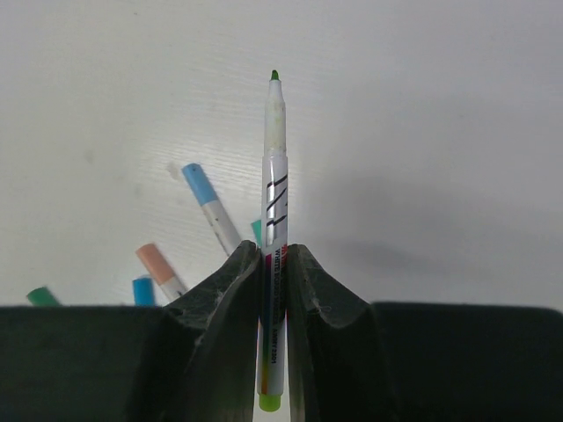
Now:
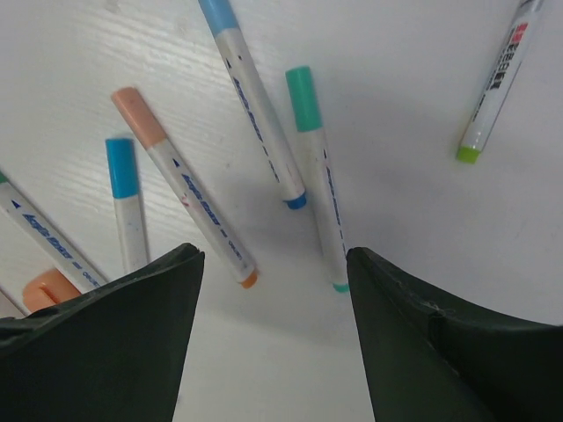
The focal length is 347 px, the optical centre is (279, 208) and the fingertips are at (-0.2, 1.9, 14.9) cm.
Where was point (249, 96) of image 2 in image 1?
[225, 243]
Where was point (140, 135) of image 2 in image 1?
[154, 276]
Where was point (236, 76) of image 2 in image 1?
[216, 231]
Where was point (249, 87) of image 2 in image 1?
[224, 237]
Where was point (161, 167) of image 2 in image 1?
[169, 296]
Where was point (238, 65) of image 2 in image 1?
[216, 224]
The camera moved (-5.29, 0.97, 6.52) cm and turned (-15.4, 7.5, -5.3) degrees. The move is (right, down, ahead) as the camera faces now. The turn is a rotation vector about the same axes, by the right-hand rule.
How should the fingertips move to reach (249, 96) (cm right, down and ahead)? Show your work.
Same point in image 1: (225, 243)
Lens distortion: small
Without the rotation = (225, 243) rotated by (15.4, -7.5, 5.3) degrees = (177, 141)
Disparity in x = 177 - 249 = -72 px
Pixels from centre = 177 - 279 = -102 px
Depth = (focal length * move right - pixels from centre * move ahead) / disparity = (347 * (-5.29) - (-102) * 6.52) / (-72) = (-1835.63 - (-665.04)) / (-72) = -1170.59 / (-72) = 16.3 cm
Right of the camera = (x - centre x) * depth / focal length = (249 - 279) * 16.3 / 347 = -1.4 cm
Down from the camera = (y - centre y) * depth / focal length = (96 - 208) * 16.3 / 347 = -5.3 cm
Offset = (right, down, depth) - fingertips = (-1.4, -5.3, 16.3) - (-0.2, 1.9, 14.9) = (-1.2, -7.2, 1.4) cm
Between the fingers? no
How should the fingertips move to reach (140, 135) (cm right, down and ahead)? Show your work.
Same point in image 1: (154, 276)
Lens distortion: small
Without the rotation = (154, 276) rotated by (15.4, -7.5, 5.3) degrees = (100, 168)
Disparity in x = 100 - 140 = -40 px
Pixels from centre = 100 - 279 = -179 px
Depth = (focal length * move right - pixels from centre * move ahead) / disparity = (347 * (-5.29) - (-179) * 6.52) / (-40) = (-1835.63 - (-1167.08)) / (-40) = -668.55 / (-40) = 16.7 cm
Right of the camera = (x - centre x) * depth / focal length = (140 - 279) * 16.7 / 347 = -6.7 cm
Down from the camera = (y - centre y) * depth / focal length = (135 - 208) * 16.7 / 347 = -3.5 cm
Offset = (right, down, depth) - fingertips = (-6.7, -3.5, 16.7) - (-0.2, 1.9, 14.9) = (-6.5, -5.4, 1.8) cm
Between the fingers? no
